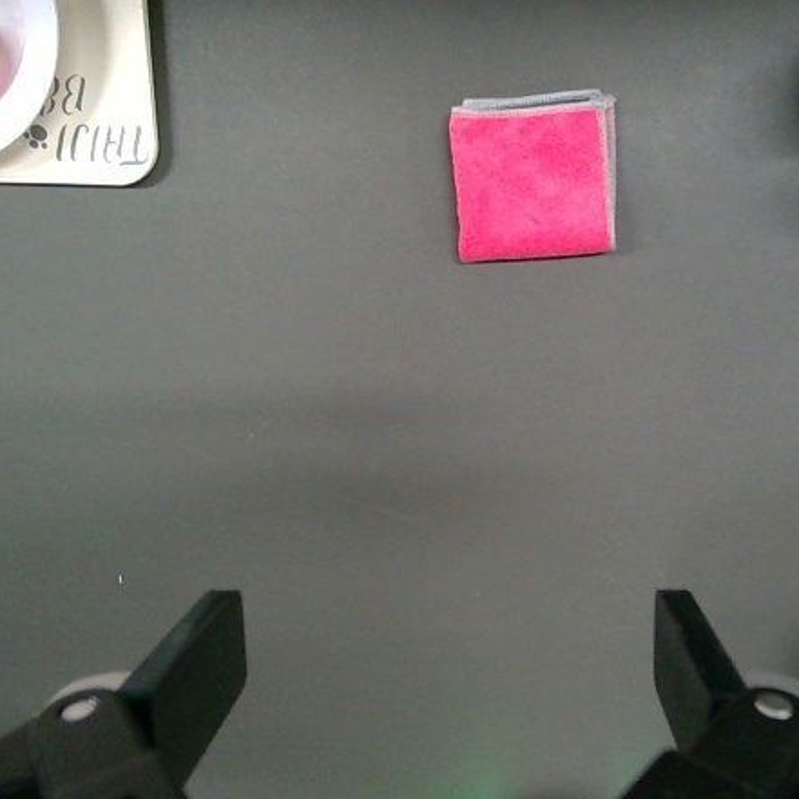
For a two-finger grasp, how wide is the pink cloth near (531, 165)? 0.120 meters
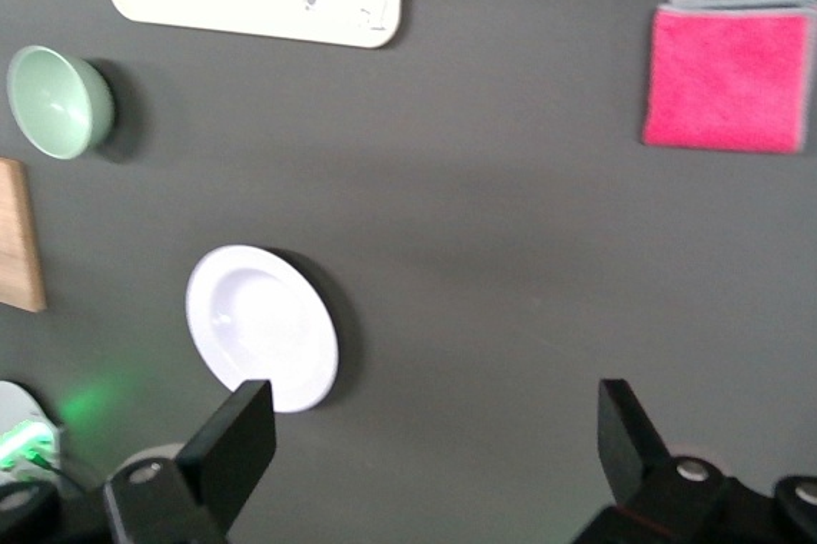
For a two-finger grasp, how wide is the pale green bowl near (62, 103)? 0.145 meters
